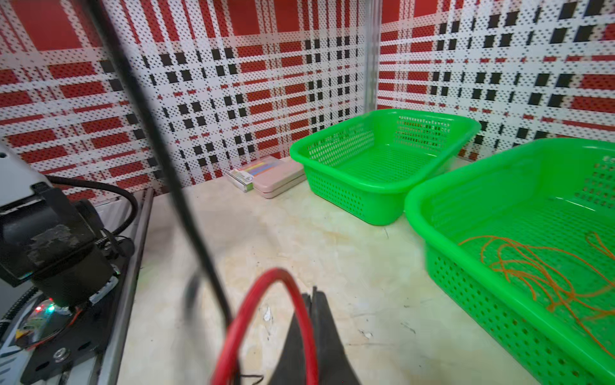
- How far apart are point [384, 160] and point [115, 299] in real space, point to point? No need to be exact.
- The segment joining point [384, 160] and point [115, 299] has a length of 0.57 m.
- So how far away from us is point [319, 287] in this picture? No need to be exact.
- In camera coordinates, point [319, 287] has a depth of 0.28 m.
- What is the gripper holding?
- The gripper doesn't appear to be holding anything.
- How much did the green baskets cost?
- Can't tell from the photo.
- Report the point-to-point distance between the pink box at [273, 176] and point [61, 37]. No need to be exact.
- The vector from the pink box at [273, 176] to point [61, 37] has a length of 0.46 m.
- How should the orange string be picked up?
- Gently, so it doesn't tangle further.
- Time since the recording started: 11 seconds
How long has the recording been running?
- It has been running for 11 seconds.
